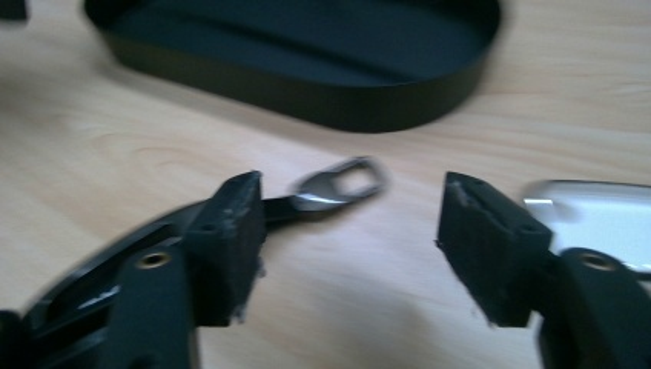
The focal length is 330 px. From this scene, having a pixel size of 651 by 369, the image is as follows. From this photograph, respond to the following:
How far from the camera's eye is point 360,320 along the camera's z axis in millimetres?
118

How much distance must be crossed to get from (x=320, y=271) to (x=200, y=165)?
3.27 inches

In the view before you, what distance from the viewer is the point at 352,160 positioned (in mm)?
161

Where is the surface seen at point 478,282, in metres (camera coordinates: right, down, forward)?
(0.036, 0.023, 0.078)

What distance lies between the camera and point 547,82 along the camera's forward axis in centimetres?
18.1

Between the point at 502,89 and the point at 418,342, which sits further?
the point at 502,89

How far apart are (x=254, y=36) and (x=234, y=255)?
194 mm

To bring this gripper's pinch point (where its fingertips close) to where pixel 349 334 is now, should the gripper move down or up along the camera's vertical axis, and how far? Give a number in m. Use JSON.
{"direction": "down", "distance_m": 0.044}

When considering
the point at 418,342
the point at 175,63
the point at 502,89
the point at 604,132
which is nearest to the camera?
the point at 418,342

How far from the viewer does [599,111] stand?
0.166 m

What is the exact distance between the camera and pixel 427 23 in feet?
0.712

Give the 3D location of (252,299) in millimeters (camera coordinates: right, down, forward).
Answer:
(-27, 43, 126)

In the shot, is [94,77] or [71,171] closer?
[71,171]

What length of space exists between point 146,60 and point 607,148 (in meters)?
0.259

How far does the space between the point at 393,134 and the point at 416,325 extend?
9.1cm

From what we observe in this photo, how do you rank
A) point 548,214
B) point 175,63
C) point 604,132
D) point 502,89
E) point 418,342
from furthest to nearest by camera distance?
point 175,63 → point 502,89 → point 604,132 → point 548,214 → point 418,342

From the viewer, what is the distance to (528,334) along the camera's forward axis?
10.9 centimetres

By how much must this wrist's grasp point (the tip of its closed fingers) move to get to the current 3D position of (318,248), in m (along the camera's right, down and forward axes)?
(-0.011, 0.017, 0.024)

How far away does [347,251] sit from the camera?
0.134 meters

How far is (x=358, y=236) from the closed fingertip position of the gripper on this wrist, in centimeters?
2.9

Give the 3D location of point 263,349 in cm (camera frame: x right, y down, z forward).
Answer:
(-2.1, 5.7, 11.5)

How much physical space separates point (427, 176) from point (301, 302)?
0.079 metres

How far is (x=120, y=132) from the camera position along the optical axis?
185 millimetres

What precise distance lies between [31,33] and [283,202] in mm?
272

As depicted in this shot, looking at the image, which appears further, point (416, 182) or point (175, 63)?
point (175, 63)

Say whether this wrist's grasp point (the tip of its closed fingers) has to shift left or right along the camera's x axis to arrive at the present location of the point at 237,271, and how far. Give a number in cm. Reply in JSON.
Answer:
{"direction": "left", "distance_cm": 2.8}

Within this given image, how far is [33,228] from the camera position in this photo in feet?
0.501
